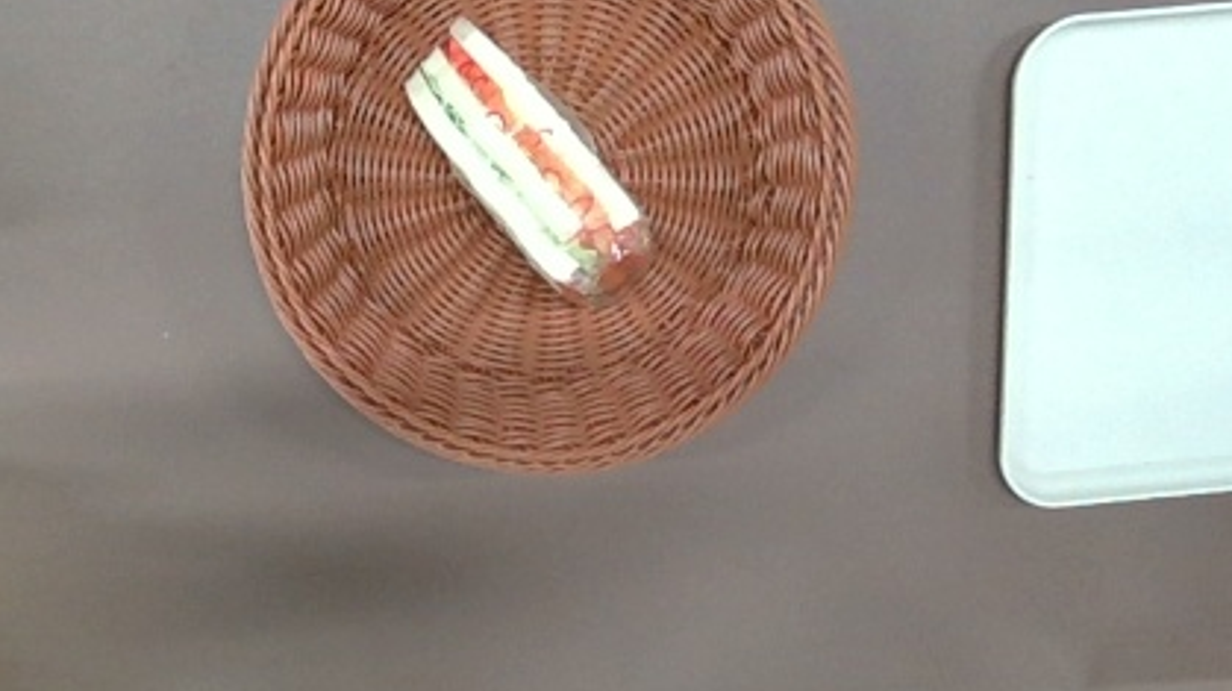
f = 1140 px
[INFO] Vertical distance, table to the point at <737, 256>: 17 mm
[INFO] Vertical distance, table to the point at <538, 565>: 0 mm
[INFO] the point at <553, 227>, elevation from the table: 119 mm
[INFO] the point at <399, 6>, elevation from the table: 16 mm
